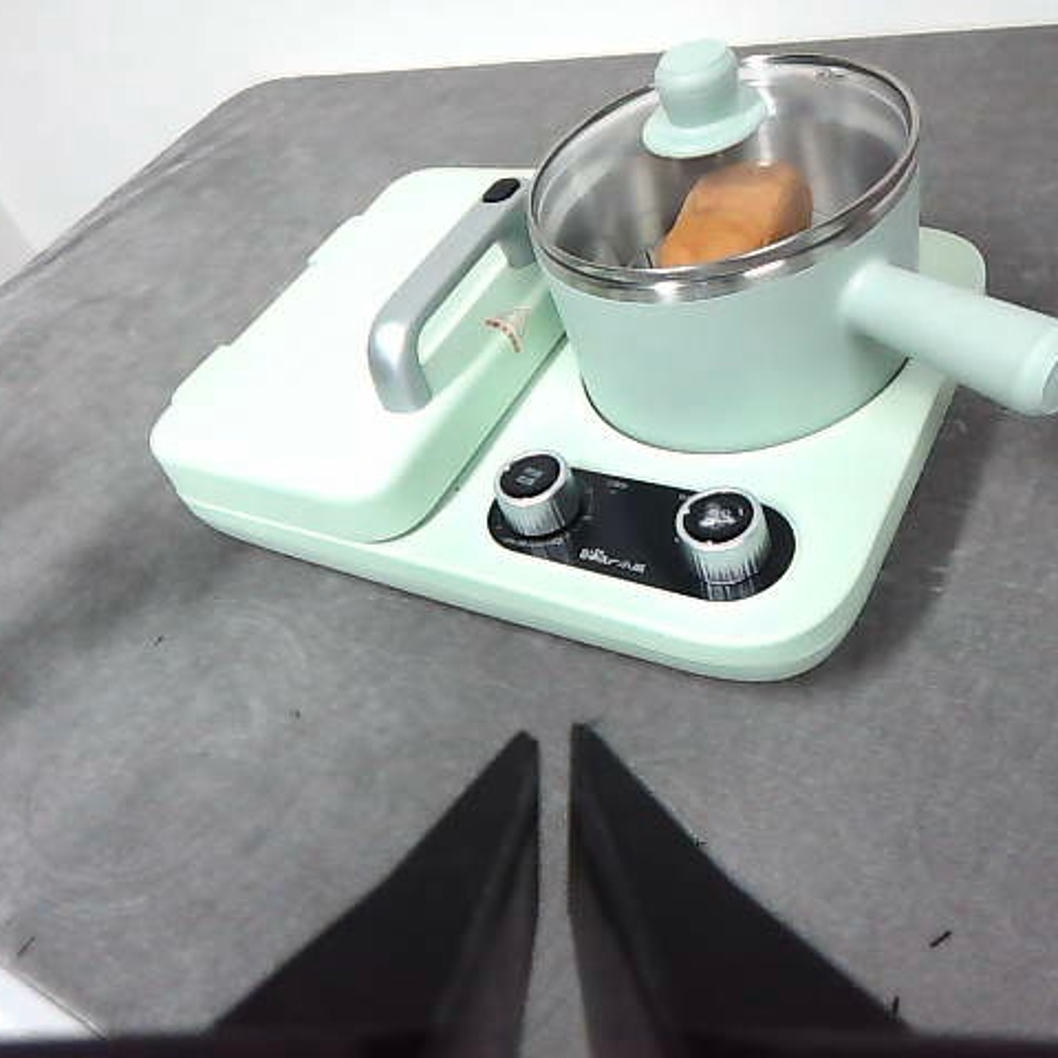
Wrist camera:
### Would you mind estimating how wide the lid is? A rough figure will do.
93 millimetres

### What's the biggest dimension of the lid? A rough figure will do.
155 millimetres

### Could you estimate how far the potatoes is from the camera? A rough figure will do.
382 millimetres

